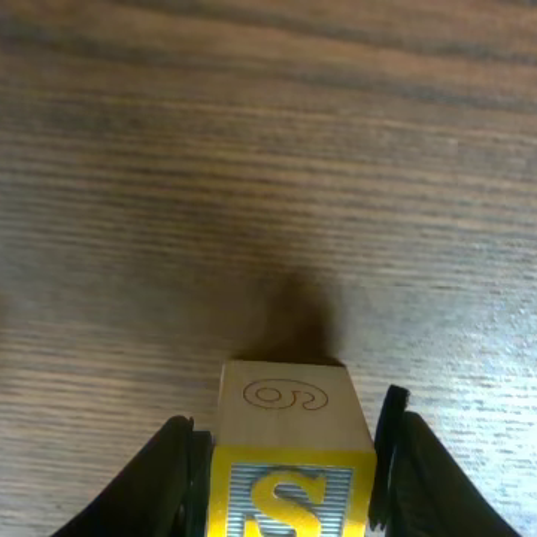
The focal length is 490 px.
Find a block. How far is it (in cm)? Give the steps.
Location: (294, 455)
Endpoints: (215, 447), (375, 458)
Size in pixels = √((375 − 215)² + (458 − 447)²) = 160 px
Physical size ≈ 2.7 cm
Depth = focal length × physical size ÷ size in pixels = 490 × 2.7 ÷ 160 = 8.3 cm
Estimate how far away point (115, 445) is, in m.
0.121
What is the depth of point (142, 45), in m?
0.094
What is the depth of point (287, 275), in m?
0.108
